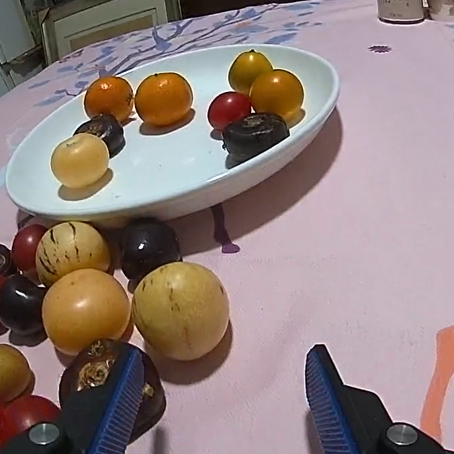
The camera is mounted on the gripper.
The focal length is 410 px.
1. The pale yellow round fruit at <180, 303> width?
I'd say 36 millimetres.
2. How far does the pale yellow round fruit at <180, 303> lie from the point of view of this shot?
It's 150 millimetres away.
